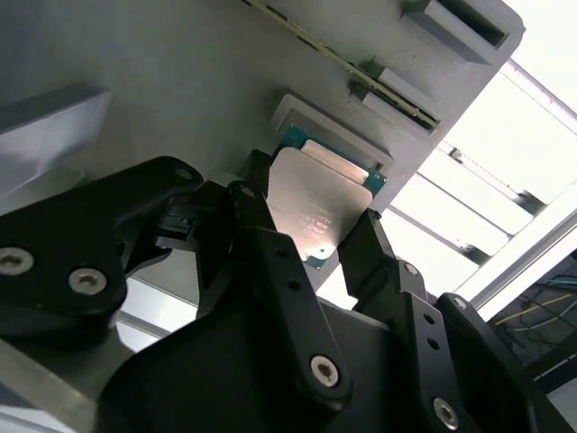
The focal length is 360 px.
**Question:** quick q: the cpu at 320,203 under 9 centimeters from the cam? Reply YES or NO.
**Answer:** NO.

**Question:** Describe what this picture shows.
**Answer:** A black robotic gripper is positioned around a computer chip with a silvery metal lid, above a grey surface with raised holders and a thin strip-like board standing in one of them.

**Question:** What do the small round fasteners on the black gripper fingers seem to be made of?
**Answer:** Shiny metal

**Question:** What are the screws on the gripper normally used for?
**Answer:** They are used to fasten parts together.

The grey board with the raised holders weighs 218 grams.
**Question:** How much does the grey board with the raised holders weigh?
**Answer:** The grey board with the raised holders weighs 218 grams.

